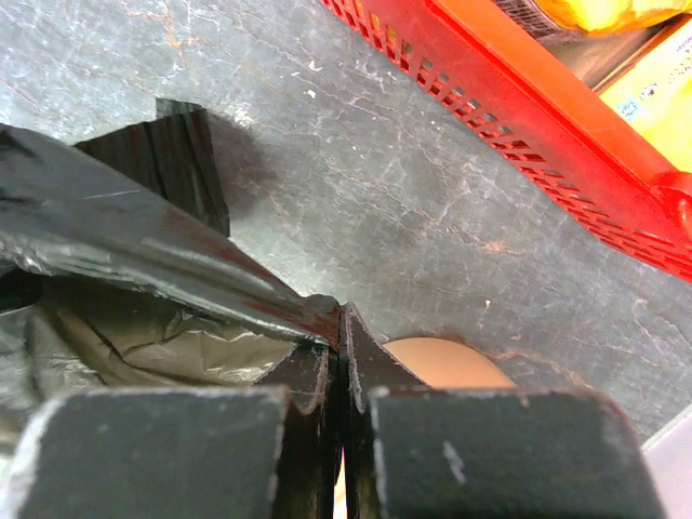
Between the spot at pixel (625,178) and the spot at pixel (464,119), the nearer to the camera turns out to be the spot at pixel (625,178).
The depth of the spot at pixel (156,34) is 39.3cm.
The range from the camera to the spot at pixel (156,78) is 40.0cm.
Taking depth into account, the spot at pixel (156,34) and the spot at pixel (145,308) are 33.1cm apart.
The spot at pixel (145,308) has a depth from the camera of 17.7cm.
